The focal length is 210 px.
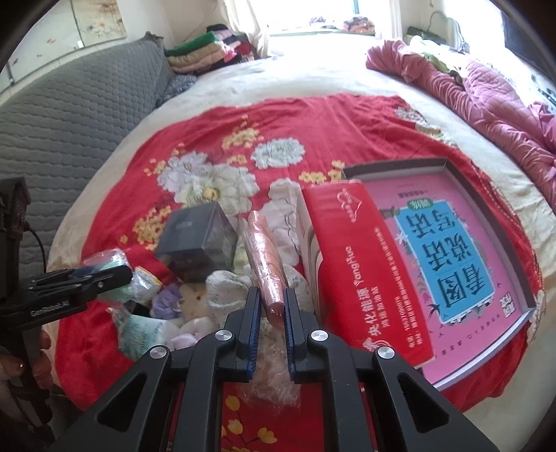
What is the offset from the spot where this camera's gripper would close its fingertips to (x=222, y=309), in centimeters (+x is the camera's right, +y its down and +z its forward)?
(-4.4, 2.3, 4.0)

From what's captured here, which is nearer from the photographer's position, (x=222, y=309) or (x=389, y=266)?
(x=389, y=266)

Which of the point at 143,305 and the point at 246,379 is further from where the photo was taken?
the point at 143,305

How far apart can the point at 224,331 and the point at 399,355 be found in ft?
0.226

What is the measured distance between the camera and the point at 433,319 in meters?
0.175

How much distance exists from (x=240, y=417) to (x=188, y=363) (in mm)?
156

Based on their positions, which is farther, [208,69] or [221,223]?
[208,69]

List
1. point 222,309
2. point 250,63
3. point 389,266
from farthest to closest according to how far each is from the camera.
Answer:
point 250,63
point 222,309
point 389,266

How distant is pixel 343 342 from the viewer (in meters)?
0.072

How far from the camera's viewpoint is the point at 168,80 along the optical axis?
1.146 m

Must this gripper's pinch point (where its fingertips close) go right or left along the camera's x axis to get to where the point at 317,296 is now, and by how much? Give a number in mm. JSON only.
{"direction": "right", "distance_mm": 33}

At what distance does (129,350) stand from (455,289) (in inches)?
14.95

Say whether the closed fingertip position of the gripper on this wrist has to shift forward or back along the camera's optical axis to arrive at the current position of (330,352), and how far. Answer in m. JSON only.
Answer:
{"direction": "back", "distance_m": 0.062}

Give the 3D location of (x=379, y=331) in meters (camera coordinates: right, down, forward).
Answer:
(0.069, 0.061, 0.119)

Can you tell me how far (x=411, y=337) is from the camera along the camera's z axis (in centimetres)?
11.2

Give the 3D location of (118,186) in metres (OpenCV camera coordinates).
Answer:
(-0.396, -0.131, 0.431)

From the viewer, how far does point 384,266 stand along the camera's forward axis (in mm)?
145

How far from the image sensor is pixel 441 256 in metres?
0.213

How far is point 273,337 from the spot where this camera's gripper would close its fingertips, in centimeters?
5.5

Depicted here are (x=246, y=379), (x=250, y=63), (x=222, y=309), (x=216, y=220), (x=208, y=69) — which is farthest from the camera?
(x=208, y=69)

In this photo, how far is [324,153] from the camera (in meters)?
0.370

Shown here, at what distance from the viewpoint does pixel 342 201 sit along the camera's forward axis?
0.185 m

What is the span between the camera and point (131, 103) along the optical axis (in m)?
0.794

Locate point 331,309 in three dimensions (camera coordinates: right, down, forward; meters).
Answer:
(0.040, 0.049, 0.138)

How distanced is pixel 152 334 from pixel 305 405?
163mm

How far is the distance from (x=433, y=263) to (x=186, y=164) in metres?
0.507

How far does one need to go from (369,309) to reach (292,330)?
0.238 ft
